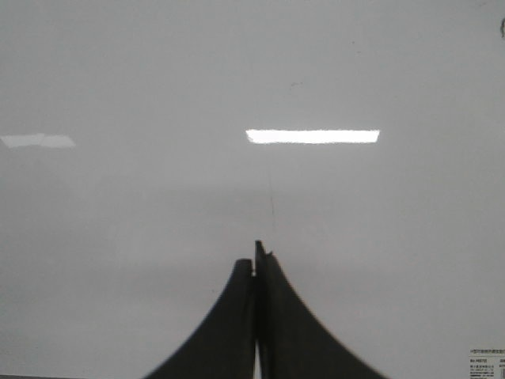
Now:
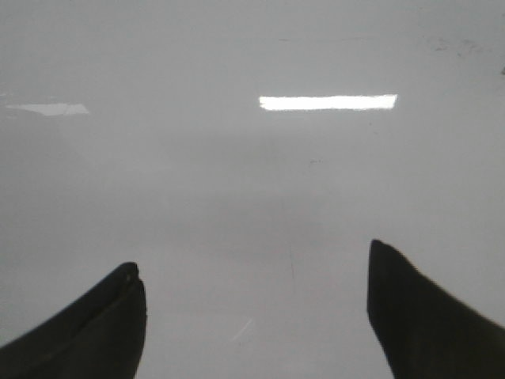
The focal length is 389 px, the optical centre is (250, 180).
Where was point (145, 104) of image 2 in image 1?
[116, 26]
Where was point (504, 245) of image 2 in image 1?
[497, 172]
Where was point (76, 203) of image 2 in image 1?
[37, 137]
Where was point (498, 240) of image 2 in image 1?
[490, 167]
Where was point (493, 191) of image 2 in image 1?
[482, 113]
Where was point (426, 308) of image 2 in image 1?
on the gripper
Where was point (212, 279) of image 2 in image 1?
[185, 219]
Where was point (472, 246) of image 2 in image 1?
[464, 173]
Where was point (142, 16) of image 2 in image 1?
out of view
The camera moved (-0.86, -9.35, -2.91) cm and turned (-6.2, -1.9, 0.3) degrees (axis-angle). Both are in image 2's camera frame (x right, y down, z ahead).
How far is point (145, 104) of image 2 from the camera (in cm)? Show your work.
In image 1: (116, 26)
Lens distortion: small
Without the rotation = (116, 26) rotated by (6.2, 1.9, -0.3) degrees = (123, -22)
Shift in y = -22 − 104 = -126 px
Pixels from centre = -22 − 180 = -202 px
Depth = (focal length × move down − pixels from centre × move ahead) / shift = (389 × (-9.35) − (-202) × (-2.91)) / (-126) = (-3637.15 − 587.82) / (-126) = -4224.97 / (-126) = 33.5 cm
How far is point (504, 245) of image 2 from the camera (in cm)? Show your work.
In image 1: (497, 172)
Lens distortion: small
Without the rotation = (497, 172) rotated by (6.2, 1.9, -0.3) degrees = (518, 128)
Shift in y = 128 − 245 = -117 px
Pixels from centre = 128 − 180 = -52 px
Depth = (focal length × move down − pixels from centre × move ahead) / shift = (389 × (-9.35) − (-52) × (-2.91)) / (-117) = (-3637.15 − 151.32) / (-117) = -3788.47 / (-117) = 32.4 cm
